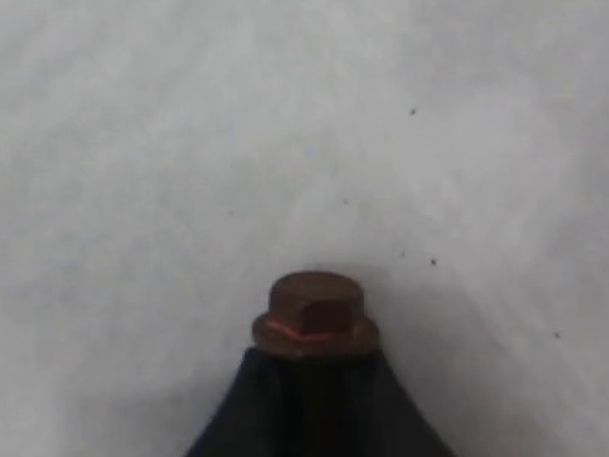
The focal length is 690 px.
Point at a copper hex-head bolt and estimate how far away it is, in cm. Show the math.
Location: (317, 320)
Opposite edges: (264, 315), (366, 315)
Apparent size = 366 − 264 = 102 px
Real size ≈ 1.6 cm
Depth = focal length × real size / apparent size = 690 × 1.6 / 102 = 10.8 cm
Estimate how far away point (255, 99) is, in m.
0.116
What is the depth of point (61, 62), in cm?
11.5
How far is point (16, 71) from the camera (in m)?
0.115
